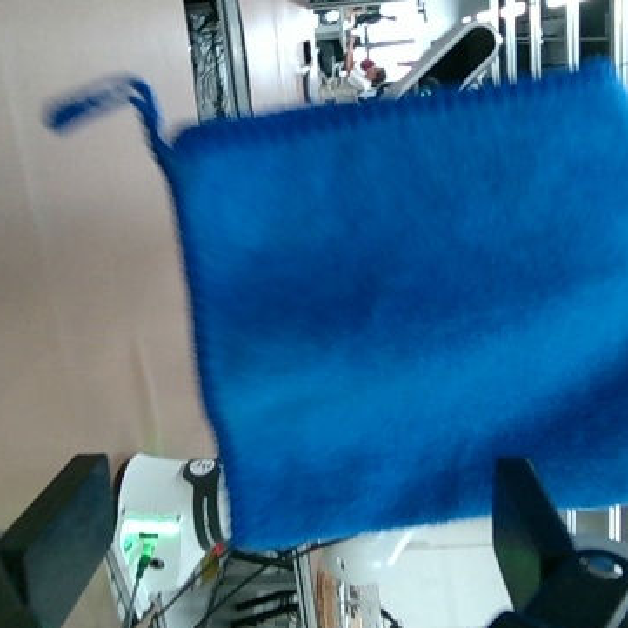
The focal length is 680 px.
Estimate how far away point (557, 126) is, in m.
0.195
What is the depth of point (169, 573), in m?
0.977
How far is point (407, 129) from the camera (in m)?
0.194
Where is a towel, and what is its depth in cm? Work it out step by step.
Location: (446, 284)
Opposite edges: (369, 105), (418, 522)
Size in the image = √((418 - 369)² + (522 - 105)²) = 420 px
Actual size ≈ 12.2 cm
Depth = focal length · actual size / size in the image = 680 · 12.2 / 420 = 19.8 cm
